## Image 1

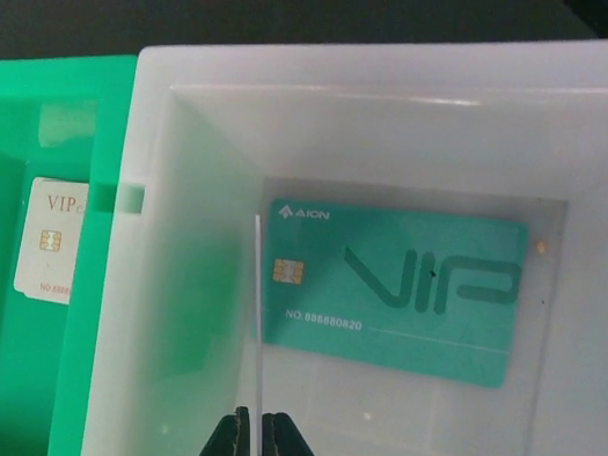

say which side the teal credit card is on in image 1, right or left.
Right.
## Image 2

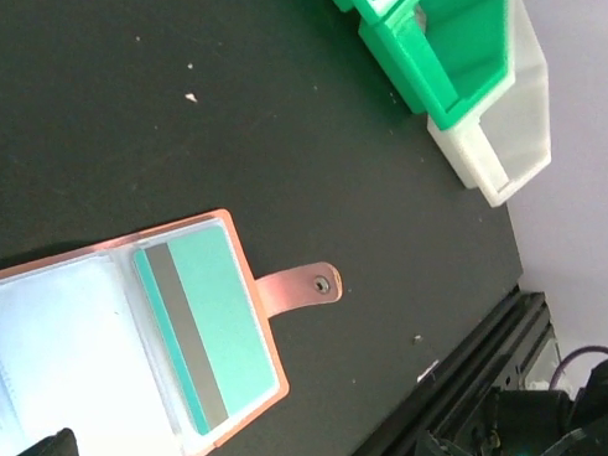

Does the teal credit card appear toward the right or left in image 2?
Left.
